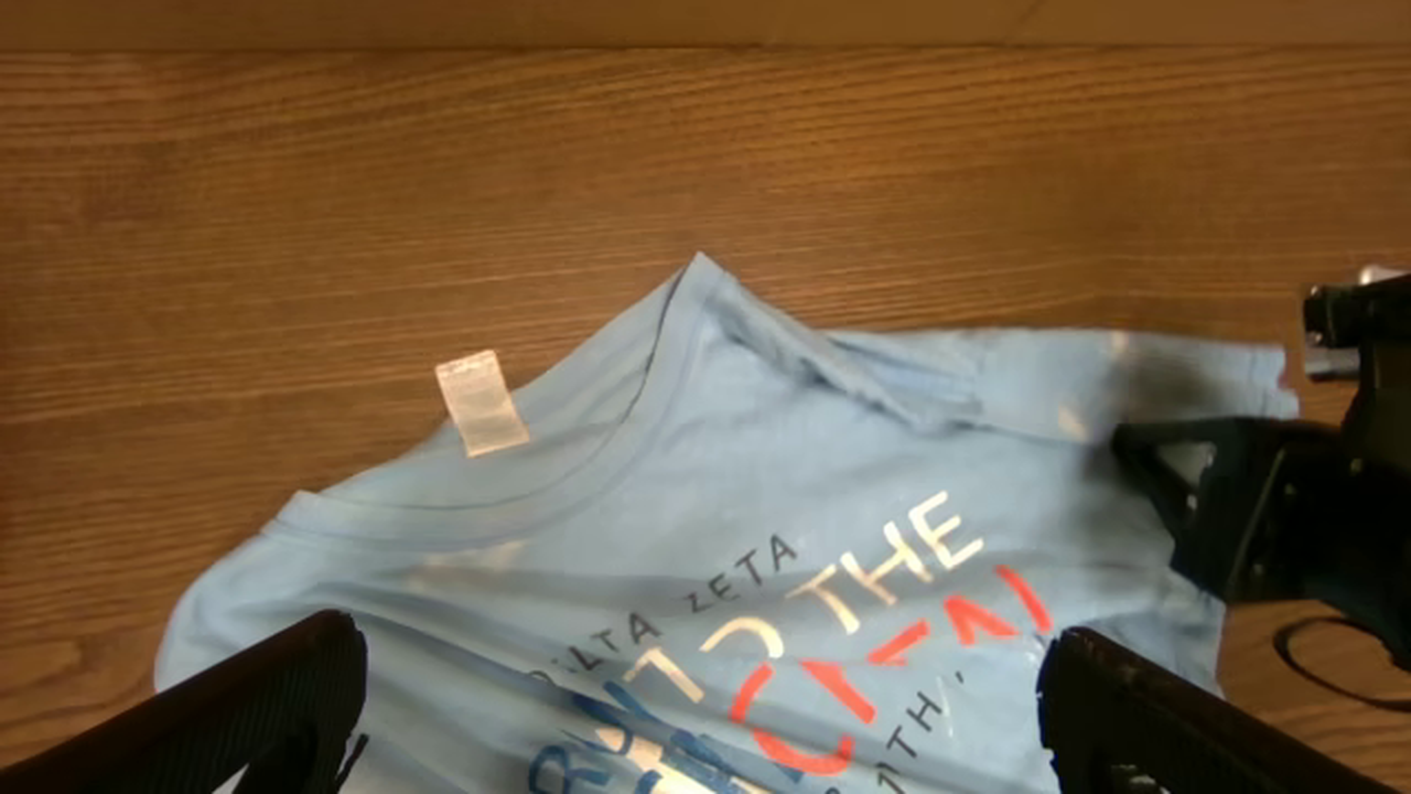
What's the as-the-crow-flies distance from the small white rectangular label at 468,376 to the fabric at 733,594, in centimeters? Approx. 15.3cm
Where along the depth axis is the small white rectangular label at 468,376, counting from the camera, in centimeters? Approx. 32.0cm
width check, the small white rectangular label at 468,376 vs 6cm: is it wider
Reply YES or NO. NO
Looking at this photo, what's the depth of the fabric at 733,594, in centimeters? Approx. 31.9cm
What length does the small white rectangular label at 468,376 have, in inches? Approx. 1.7in
